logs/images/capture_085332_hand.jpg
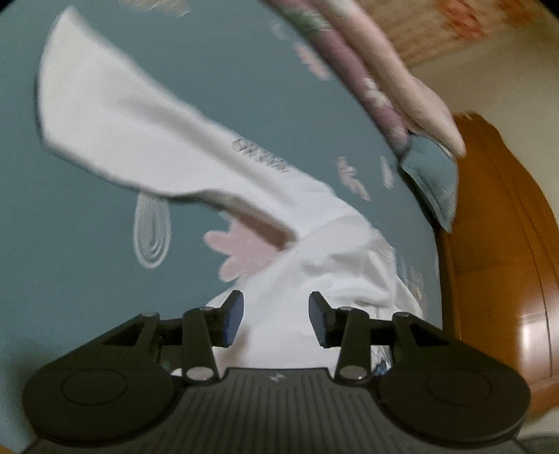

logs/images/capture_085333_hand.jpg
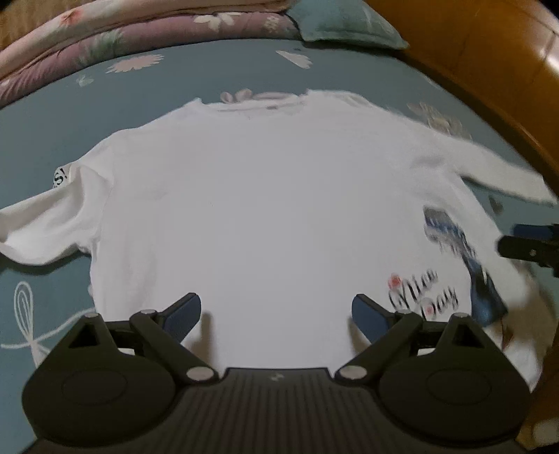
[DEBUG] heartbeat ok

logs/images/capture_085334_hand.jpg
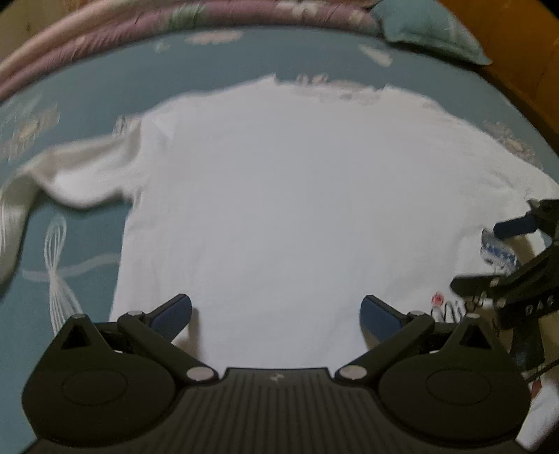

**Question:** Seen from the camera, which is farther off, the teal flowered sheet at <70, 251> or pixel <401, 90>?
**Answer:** pixel <401, 90>

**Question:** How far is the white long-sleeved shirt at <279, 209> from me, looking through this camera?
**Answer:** 200 mm

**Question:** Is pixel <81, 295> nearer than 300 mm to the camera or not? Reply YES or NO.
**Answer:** YES

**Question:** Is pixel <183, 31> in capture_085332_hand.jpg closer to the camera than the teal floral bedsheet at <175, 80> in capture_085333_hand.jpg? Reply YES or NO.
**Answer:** YES

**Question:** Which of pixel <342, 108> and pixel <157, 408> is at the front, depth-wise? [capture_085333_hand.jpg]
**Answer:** pixel <157, 408>

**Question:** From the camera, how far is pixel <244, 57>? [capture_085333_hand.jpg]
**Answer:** 498 mm

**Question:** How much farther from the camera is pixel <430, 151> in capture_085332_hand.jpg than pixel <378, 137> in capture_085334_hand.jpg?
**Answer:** 592 mm

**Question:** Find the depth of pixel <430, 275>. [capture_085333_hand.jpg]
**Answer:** 210 mm

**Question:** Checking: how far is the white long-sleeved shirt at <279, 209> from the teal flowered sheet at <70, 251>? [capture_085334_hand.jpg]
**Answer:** 181 mm

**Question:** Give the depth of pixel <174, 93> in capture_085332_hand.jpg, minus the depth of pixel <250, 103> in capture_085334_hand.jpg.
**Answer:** -56 mm

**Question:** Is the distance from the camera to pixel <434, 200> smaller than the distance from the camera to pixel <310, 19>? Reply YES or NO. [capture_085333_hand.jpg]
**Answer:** YES

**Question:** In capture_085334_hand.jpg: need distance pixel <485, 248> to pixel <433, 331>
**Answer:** 177 mm

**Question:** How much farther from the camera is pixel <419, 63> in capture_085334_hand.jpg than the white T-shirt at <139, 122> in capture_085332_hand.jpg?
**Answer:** 322 mm

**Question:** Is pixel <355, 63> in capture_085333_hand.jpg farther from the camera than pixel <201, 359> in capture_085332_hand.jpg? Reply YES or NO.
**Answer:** YES

